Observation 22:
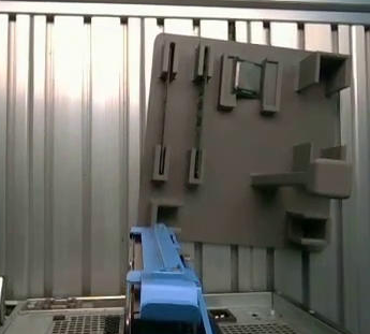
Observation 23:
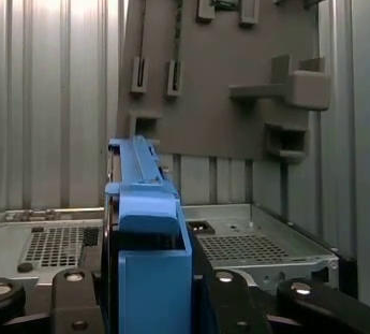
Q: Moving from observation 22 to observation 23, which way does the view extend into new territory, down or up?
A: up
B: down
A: B
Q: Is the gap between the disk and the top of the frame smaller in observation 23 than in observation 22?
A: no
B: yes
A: B
